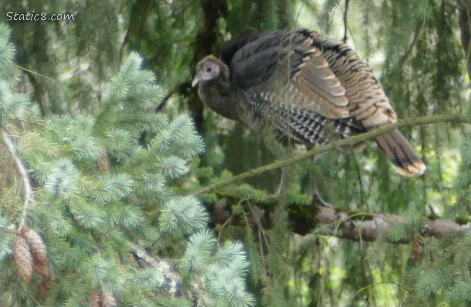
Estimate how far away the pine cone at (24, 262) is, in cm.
1120.8
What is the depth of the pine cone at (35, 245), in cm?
1123.4
